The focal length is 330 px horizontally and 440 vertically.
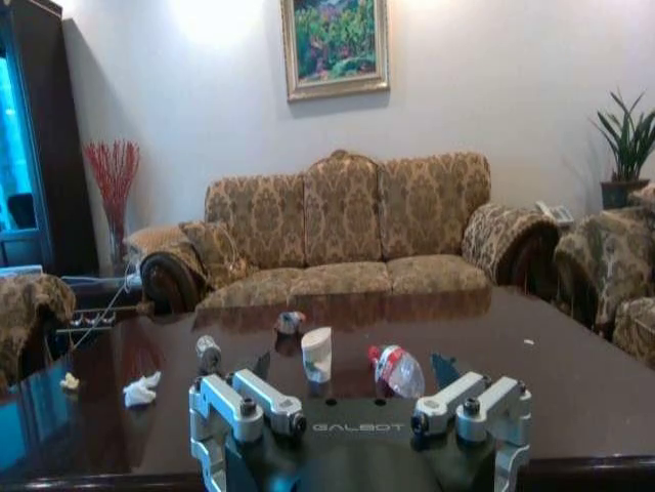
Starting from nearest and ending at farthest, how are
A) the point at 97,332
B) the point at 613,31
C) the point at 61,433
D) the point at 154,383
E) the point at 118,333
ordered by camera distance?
the point at 61,433
the point at 154,383
the point at 118,333
the point at 97,332
the point at 613,31

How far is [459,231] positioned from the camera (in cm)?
218.4

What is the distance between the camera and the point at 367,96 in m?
2.514

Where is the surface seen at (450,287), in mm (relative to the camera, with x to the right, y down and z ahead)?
(596, 138, 1649)

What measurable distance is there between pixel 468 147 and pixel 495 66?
0.461 meters

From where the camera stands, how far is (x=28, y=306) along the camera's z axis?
4.540ft

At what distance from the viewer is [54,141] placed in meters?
2.494

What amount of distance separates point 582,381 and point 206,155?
2.613 meters

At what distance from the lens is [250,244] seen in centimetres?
234.3

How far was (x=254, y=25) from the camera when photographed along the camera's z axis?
252.5 cm

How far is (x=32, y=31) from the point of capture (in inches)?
93.39

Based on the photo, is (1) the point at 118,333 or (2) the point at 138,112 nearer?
(1) the point at 118,333

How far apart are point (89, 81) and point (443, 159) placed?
2819 mm

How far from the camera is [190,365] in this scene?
95.8 centimetres

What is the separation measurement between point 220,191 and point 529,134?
227.5 centimetres

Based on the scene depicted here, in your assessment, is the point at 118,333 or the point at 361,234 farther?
the point at 361,234

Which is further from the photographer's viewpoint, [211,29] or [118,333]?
[211,29]

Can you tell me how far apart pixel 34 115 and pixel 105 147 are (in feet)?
1.428

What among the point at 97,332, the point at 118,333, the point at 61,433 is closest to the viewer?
the point at 61,433

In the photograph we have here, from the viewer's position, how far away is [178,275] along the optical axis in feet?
6.046

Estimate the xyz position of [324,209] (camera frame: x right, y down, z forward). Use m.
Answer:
(-0.041, -0.213, 2.322)

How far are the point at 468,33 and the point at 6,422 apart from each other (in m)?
2.804

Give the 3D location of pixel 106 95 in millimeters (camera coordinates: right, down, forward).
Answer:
(-1823, -940, 2684)
